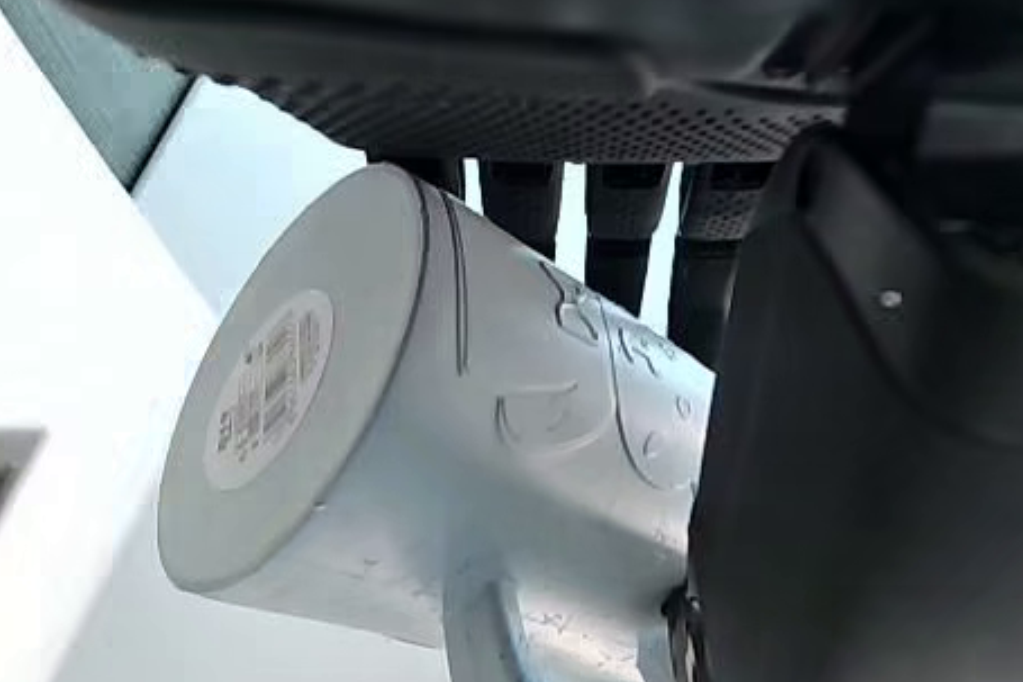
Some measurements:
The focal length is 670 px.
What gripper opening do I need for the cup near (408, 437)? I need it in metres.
0.054 meters
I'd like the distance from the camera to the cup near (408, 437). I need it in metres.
0.074 meters
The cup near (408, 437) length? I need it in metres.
0.079 meters
